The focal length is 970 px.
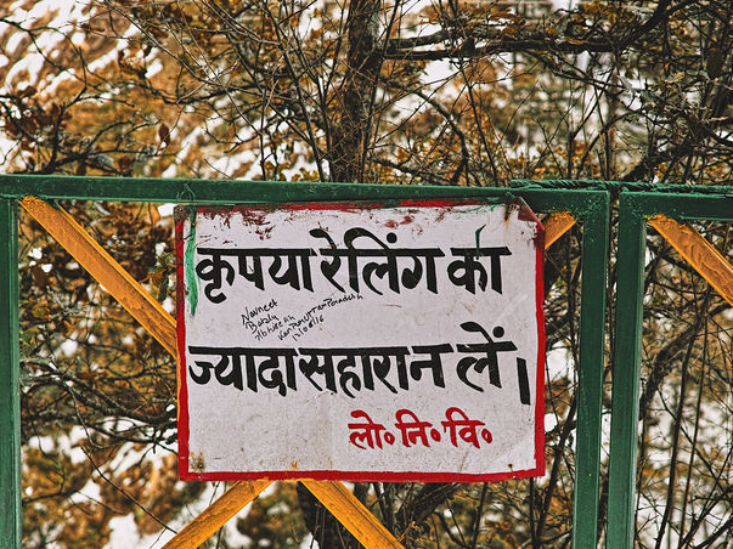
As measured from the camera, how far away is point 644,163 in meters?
4.15

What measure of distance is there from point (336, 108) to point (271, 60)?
0.67m

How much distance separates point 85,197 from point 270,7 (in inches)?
97.5

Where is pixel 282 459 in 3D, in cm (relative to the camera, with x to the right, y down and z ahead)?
(-20, 45, 232)

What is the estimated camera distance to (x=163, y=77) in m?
6.76

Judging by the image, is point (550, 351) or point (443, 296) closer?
point (443, 296)

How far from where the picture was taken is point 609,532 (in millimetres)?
2225

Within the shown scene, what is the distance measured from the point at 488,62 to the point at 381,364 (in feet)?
8.54

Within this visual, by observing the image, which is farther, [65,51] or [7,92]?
[65,51]

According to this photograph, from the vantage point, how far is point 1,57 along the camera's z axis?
284 inches

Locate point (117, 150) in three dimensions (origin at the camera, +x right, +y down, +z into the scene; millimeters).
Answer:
(-1278, -638, 5046)

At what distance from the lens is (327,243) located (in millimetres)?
2297

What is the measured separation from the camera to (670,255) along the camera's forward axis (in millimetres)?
4474

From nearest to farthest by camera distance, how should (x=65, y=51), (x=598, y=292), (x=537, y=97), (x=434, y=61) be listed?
(x=598, y=292)
(x=434, y=61)
(x=537, y=97)
(x=65, y=51)

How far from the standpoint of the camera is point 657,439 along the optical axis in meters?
6.11

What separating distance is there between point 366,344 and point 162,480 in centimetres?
579

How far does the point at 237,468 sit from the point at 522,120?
3402 mm

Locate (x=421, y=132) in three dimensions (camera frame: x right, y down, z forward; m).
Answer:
(0.25, -0.63, 4.35)

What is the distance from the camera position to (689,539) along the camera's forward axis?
14.4 feet

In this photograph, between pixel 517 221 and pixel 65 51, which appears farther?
pixel 65 51

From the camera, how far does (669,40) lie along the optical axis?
14.8 ft

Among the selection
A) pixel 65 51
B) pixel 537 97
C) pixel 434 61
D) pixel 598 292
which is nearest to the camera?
pixel 598 292

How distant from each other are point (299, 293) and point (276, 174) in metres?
2.28
